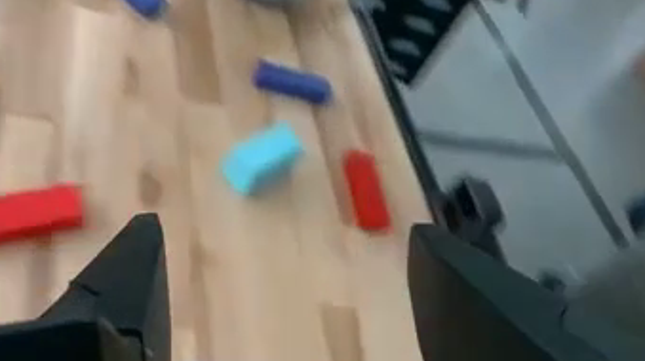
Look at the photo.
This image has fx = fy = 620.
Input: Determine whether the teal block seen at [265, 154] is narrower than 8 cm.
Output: yes
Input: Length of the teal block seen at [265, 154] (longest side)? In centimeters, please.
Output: 6.6 cm
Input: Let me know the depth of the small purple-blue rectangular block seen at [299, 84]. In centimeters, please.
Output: 58.6 cm
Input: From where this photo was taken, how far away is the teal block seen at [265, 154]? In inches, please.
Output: 19.1 in
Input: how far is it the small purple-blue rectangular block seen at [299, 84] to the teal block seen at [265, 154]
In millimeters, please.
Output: 123 mm
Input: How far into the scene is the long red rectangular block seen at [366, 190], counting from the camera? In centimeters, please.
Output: 52.5 cm
